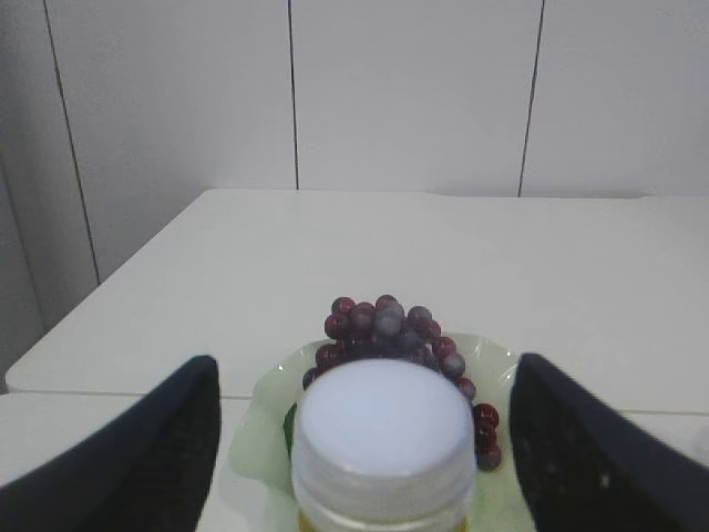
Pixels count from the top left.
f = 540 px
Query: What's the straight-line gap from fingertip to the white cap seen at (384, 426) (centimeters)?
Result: 0.9 centimetres, roughly.
